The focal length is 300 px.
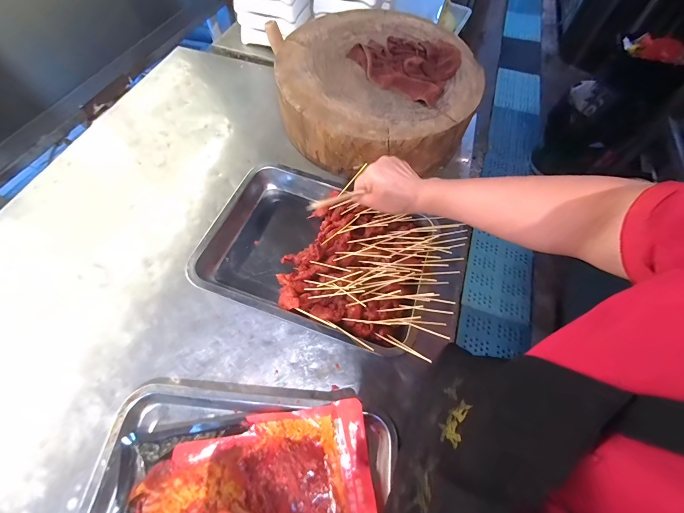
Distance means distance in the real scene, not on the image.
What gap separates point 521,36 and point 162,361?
273.4 centimetres

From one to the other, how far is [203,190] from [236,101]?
270 millimetres

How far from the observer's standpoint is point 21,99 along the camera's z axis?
1193 mm

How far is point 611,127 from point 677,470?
6.006ft

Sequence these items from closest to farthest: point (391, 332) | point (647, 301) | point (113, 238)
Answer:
point (647, 301)
point (391, 332)
point (113, 238)

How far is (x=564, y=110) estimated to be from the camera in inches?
54.73

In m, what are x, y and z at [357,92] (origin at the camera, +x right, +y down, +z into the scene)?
(0.029, -0.306, 0.566)

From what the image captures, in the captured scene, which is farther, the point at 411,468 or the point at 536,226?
the point at 536,226

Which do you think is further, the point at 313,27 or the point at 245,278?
the point at 313,27

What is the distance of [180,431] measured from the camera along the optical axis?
1.252ft

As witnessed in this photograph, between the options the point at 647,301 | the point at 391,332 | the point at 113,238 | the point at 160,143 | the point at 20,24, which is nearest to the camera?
the point at 647,301

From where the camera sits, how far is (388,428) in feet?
1.258

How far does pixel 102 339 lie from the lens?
447 millimetres

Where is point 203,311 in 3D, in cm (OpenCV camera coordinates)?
(-21.2, 8.4, 46.4)

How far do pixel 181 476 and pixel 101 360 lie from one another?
0.644ft

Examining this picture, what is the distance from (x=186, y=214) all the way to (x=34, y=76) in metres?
1.378

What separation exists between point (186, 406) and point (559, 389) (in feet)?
1.354

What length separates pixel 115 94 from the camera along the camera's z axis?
40.94 inches

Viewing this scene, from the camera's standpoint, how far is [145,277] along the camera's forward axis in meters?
0.488

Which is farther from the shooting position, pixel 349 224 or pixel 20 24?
pixel 20 24

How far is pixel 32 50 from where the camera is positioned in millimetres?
1231

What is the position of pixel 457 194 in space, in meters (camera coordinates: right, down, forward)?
(0.143, -0.076, 0.375)

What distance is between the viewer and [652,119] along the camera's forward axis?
4.403 feet
